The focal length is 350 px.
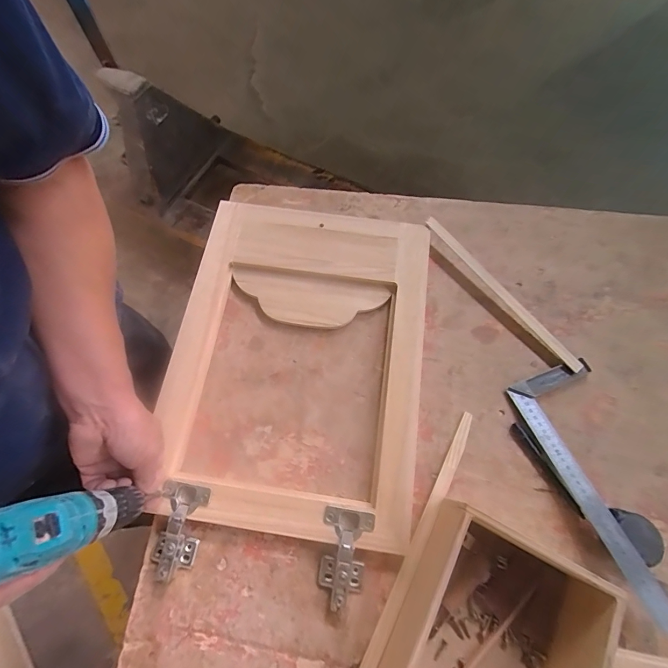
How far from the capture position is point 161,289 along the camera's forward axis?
149.1 cm

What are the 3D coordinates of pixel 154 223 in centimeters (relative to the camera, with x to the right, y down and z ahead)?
(-73.6, -45.4, 143.8)

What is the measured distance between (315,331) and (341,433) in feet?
0.51

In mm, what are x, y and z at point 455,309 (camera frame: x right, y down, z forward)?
(193, -39, 555)

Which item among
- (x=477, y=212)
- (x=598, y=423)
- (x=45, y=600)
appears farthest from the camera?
(x=45, y=600)

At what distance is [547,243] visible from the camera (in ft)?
1.97

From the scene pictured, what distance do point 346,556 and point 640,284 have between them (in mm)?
604

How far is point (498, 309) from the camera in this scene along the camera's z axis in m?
0.55

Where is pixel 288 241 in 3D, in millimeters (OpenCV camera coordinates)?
(-75, -152, 577)

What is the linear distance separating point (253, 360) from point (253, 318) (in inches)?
2.71

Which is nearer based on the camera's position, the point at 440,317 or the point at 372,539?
the point at 372,539

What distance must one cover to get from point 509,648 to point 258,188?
2.438 feet

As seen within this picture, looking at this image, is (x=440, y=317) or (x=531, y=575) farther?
(x=440, y=317)

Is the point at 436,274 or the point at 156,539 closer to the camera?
the point at 156,539

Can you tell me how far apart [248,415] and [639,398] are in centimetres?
56.5

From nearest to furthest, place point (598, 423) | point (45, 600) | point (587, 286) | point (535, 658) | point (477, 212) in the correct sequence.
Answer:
1. point (535, 658)
2. point (598, 423)
3. point (587, 286)
4. point (477, 212)
5. point (45, 600)

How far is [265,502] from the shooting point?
0.44m

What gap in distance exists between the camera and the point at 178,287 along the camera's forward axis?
1501 millimetres

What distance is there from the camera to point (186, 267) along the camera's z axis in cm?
149.5

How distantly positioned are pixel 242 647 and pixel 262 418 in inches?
10.23

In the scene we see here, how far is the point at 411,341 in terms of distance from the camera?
20.64 inches

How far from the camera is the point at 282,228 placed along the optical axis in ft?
1.92

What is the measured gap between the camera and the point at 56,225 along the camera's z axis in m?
0.31
